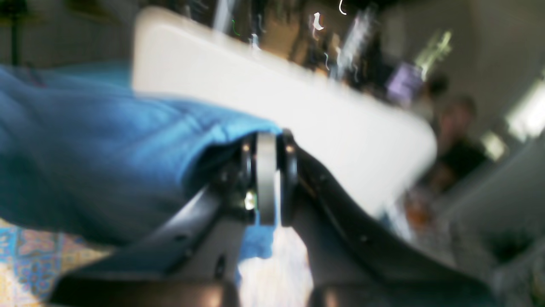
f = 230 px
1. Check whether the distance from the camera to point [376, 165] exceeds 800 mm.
no
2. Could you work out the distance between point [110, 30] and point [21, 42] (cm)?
54.2 cm
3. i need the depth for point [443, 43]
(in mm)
2071 mm
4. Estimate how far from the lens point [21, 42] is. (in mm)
1311 mm
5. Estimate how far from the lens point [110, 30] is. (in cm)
171.1 cm
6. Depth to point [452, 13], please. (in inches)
77.8 in
